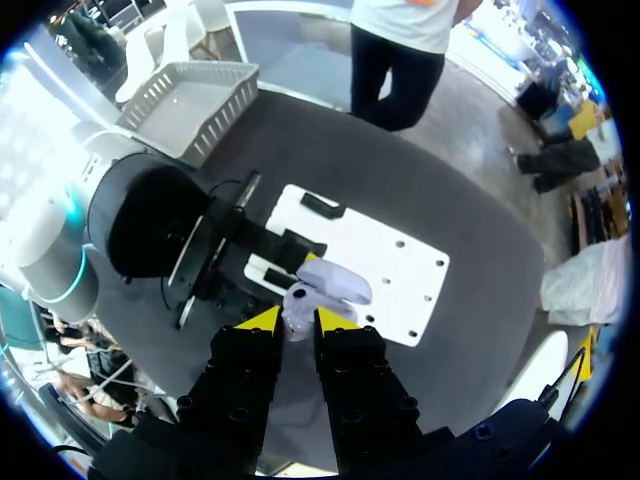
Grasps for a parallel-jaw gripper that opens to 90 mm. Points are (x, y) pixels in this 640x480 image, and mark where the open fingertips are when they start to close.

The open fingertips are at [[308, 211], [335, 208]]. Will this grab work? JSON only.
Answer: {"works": false, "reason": "too_narrow"}

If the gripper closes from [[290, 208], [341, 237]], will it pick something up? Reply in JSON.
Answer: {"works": false, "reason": "slips"}

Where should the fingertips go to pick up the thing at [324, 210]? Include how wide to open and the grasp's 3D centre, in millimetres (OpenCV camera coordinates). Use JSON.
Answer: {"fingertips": [[316, 221], [327, 198]], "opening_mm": 40, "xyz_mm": [21, -35, 312]}

